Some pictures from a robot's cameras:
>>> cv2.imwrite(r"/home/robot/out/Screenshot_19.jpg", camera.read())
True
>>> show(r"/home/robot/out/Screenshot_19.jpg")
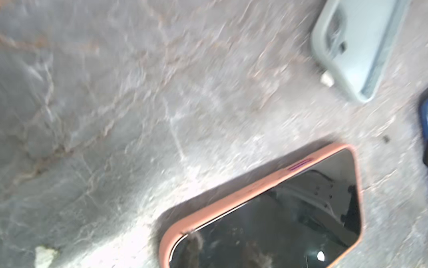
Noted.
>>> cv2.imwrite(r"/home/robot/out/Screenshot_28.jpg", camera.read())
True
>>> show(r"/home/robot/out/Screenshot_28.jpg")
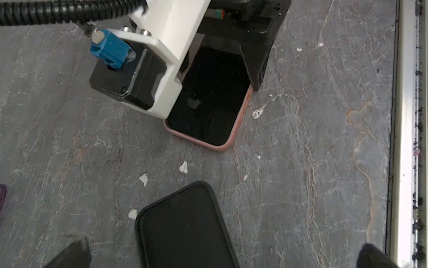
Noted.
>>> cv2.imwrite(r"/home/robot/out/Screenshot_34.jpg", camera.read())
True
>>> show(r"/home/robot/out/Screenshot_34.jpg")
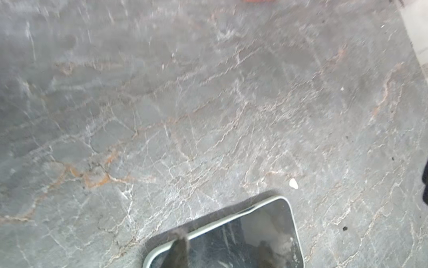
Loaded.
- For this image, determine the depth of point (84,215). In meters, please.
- Estimated at 0.201 metres.
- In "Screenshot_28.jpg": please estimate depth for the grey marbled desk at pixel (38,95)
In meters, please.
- 0.346 metres, roughly.
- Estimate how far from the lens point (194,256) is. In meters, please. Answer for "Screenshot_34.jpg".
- I'd say 0.223 metres.
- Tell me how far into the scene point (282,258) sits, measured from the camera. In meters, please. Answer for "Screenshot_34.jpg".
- It's 0.267 metres away.
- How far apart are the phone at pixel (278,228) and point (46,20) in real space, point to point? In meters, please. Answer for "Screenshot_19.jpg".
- Best guess: 0.159 metres.
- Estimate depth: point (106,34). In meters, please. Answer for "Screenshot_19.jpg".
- Roughly 0.120 metres from the viewpoint.
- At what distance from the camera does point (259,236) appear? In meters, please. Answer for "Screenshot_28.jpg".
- I'd estimate 0.221 metres.
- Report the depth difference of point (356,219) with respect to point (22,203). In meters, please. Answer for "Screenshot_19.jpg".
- Estimated 0.092 metres.
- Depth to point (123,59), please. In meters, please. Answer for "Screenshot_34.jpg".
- Looks like 0.229 metres.
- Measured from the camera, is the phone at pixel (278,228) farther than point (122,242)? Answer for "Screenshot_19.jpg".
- Yes.
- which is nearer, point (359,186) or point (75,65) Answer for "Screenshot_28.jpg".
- Looks like point (359,186).
